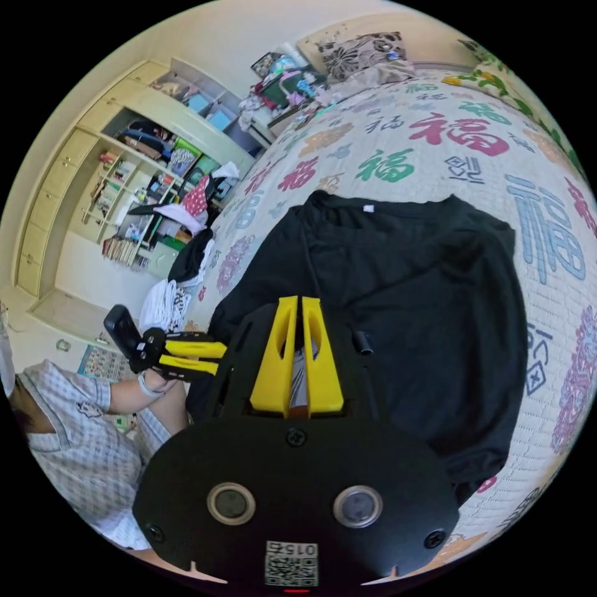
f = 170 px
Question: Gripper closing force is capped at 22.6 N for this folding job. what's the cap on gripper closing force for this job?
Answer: The gripper closing force is capped at 22.6 N.

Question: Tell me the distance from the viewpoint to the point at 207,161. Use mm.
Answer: Approximately 1449 millimeters

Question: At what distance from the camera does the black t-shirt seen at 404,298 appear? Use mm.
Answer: Approximately 139 millimeters

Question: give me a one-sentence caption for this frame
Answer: A gripper camera looks out over a garment laid on a bed, with a person and shelves off to the left.

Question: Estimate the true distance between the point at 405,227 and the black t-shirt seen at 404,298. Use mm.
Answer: Approximately 79 millimeters

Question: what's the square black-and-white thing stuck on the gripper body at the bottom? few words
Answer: A QR code label

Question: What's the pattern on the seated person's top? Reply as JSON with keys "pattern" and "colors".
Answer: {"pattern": "checked", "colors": ["light blue-grey", "white"]}

